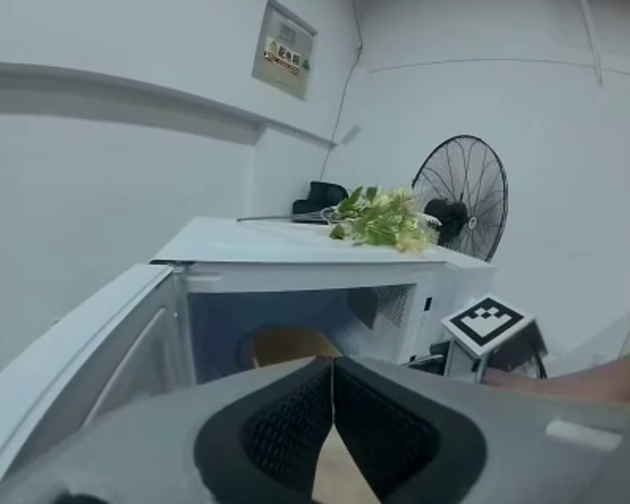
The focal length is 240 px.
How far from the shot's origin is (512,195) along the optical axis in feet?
3.840

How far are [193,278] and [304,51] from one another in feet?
5.784

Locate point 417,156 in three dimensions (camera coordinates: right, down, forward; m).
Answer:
(0.712, -0.675, 1.514)

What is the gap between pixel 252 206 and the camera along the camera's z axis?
1481 mm

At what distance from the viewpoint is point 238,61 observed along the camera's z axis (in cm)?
102.0

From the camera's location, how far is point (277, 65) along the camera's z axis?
1.218m

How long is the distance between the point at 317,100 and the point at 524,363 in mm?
1804

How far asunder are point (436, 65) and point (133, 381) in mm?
2066

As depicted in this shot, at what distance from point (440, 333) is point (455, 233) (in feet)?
3.030

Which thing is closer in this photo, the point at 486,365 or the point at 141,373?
the point at 141,373

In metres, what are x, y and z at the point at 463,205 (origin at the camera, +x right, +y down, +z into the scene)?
(0.721, -0.227, 1.029)

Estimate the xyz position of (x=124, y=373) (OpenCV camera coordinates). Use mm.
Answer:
(-105, 66, 105)

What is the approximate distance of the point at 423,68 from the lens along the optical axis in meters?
1.359

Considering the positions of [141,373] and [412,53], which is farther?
[412,53]

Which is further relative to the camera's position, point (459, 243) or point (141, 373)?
point (459, 243)

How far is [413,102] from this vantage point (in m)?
1.456

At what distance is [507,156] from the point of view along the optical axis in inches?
45.11

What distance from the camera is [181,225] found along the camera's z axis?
3.944 feet

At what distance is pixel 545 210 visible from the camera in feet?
3.451

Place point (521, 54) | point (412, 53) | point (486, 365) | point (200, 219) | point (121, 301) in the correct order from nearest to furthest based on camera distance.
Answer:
point (121, 301), point (486, 365), point (200, 219), point (521, 54), point (412, 53)

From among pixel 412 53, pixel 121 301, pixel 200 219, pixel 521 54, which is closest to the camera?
pixel 121 301

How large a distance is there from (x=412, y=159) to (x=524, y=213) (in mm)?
829

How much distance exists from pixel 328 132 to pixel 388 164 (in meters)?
0.516
